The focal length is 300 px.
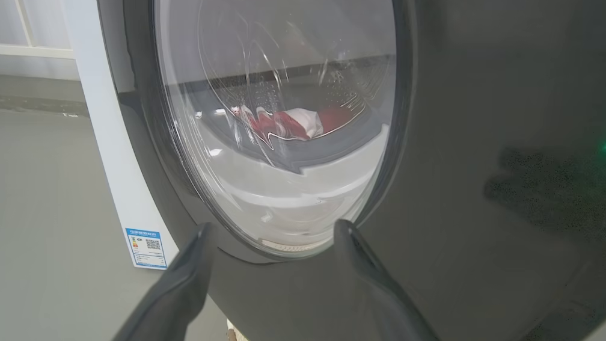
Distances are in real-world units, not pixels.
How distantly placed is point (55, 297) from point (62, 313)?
0.046 metres

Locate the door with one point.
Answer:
[491,182]

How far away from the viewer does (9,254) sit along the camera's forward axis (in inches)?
23.98

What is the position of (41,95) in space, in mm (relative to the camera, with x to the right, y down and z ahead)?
(-1103, -322, 1138)

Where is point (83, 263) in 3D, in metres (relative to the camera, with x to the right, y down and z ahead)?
(-0.504, 0.214, 0.625)

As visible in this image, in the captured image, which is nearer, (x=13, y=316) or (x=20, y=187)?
(x=13, y=316)

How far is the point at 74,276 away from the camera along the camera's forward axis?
593mm

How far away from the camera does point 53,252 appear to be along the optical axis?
2.080 feet

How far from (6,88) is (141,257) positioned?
4.008 ft

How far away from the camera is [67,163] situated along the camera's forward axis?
92.8 cm

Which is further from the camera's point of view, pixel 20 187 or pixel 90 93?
pixel 20 187

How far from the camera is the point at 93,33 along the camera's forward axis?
36.9 centimetres

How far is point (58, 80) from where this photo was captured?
124.7cm

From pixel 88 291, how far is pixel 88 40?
501 mm

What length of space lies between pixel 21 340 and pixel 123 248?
10.01 inches

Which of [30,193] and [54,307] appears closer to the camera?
[54,307]

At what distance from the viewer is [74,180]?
0.865m

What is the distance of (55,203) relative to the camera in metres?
0.768
